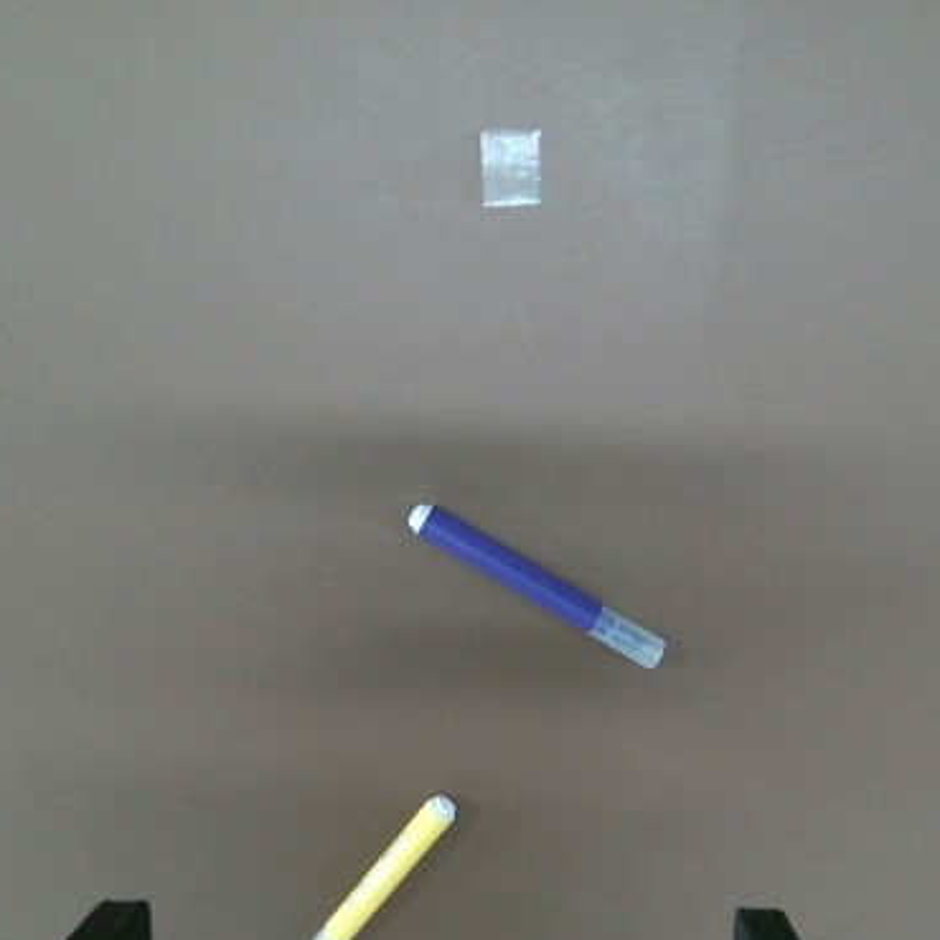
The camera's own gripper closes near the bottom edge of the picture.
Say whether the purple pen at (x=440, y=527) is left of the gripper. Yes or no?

Yes

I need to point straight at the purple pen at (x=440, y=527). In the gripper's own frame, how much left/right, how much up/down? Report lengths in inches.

The gripper should go 0.8 in left and 2.0 in up.

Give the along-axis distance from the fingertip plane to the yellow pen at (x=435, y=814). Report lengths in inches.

12.4 in.

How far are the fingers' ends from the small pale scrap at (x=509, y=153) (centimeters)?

My estimate: 33.4 cm.

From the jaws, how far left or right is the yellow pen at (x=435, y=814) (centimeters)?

It comes to 2.6 cm left.

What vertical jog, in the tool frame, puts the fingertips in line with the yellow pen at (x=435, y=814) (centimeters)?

Move the gripper 9.2 cm down.

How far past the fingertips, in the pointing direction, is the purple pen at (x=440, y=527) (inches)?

Around 11.4 in forward.

